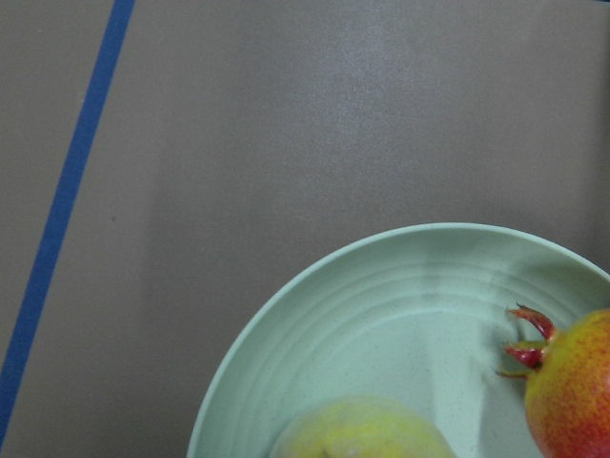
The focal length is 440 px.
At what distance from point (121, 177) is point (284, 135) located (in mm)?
82

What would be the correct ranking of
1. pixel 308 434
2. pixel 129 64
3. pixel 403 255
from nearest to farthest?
pixel 308 434 < pixel 403 255 < pixel 129 64

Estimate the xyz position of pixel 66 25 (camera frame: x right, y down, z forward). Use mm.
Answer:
(-120, -101, 220)

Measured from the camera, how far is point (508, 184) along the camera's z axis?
0.730ft

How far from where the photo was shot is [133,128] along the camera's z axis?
21.6 cm

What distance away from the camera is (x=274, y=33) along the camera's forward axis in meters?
0.225

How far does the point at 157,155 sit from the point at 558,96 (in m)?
0.208

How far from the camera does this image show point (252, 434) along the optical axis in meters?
0.193

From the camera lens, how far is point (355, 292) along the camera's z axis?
0.199 meters

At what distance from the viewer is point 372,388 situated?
0.203 meters

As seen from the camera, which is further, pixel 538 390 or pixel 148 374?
pixel 148 374

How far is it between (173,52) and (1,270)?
0.436ft

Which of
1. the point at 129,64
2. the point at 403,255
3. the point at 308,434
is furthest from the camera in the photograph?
the point at 129,64

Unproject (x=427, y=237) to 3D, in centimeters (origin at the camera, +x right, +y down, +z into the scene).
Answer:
(5.4, 0.4, 19.3)

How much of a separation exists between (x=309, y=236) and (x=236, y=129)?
0.210ft

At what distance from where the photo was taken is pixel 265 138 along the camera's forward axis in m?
0.219

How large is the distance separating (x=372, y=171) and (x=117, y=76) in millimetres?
135

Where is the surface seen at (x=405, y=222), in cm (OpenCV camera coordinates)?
(5.0, -0.2, 21.8)

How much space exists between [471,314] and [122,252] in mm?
168

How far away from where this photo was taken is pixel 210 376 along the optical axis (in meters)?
0.205

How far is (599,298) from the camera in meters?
0.195

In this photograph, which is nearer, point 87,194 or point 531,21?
point 87,194

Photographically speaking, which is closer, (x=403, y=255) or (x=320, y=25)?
(x=403, y=255)
